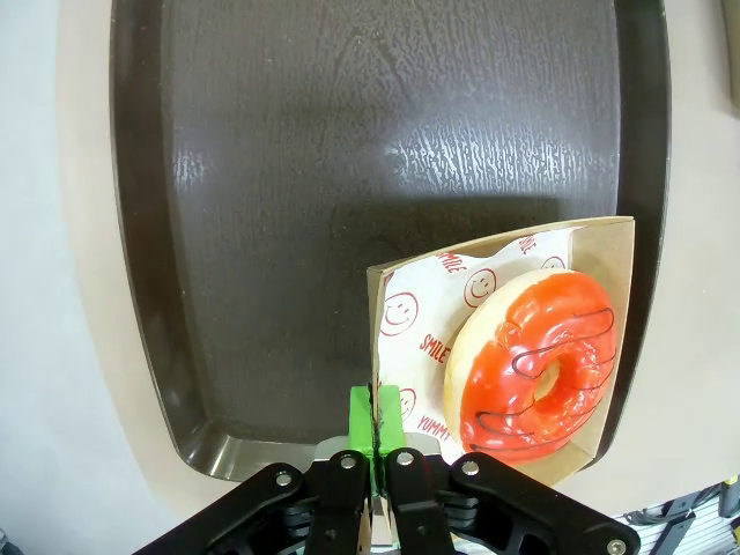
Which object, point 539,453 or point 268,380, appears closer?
point 539,453

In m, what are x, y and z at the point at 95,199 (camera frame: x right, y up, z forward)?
(-0.169, 0.052, 0.217)

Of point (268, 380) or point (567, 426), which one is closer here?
point (567, 426)

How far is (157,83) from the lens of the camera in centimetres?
18.7

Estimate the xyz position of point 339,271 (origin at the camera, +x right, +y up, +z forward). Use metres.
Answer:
(-0.016, 0.006, 0.223)

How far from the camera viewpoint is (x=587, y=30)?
0.571 ft

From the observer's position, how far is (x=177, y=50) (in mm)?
184

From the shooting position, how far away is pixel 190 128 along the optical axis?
0.653ft

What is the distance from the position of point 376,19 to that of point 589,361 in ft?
0.62

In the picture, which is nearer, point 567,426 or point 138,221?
point 567,426

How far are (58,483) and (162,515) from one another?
0.14 meters

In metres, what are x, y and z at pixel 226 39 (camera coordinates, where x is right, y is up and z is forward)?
(-0.074, 0.126, 0.183)

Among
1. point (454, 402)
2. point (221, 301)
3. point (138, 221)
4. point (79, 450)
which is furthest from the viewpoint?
point (79, 450)

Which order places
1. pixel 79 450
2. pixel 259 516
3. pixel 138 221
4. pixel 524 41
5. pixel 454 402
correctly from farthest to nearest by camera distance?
pixel 79 450, pixel 138 221, pixel 524 41, pixel 454 402, pixel 259 516

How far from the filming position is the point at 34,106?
196 millimetres

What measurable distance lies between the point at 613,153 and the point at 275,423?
0.26m

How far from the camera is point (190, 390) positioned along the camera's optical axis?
0.808ft

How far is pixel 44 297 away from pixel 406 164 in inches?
10.55

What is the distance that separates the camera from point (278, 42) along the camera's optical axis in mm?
184

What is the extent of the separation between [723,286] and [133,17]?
405 millimetres

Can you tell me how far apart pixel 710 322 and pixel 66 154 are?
45.1cm

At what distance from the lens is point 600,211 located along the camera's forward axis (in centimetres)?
20.6

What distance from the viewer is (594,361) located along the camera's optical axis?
0.16 metres
